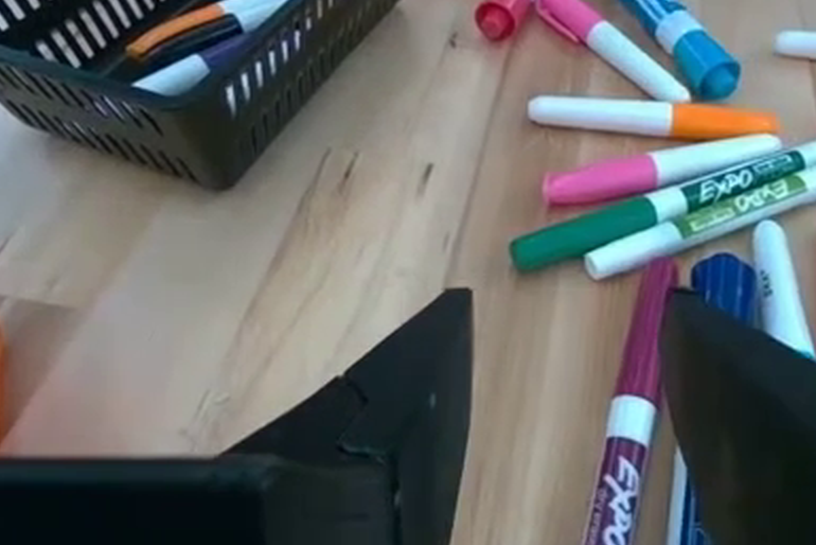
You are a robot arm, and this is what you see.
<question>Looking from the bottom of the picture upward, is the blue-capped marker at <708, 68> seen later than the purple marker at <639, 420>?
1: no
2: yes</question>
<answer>2: yes</answer>
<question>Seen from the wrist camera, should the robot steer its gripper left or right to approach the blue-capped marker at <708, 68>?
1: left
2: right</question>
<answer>2: right</answer>
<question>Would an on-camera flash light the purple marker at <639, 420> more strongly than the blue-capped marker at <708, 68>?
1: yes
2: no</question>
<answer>1: yes</answer>
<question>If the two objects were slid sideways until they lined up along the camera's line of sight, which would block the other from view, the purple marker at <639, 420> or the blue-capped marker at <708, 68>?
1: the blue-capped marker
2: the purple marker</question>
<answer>2: the purple marker</answer>
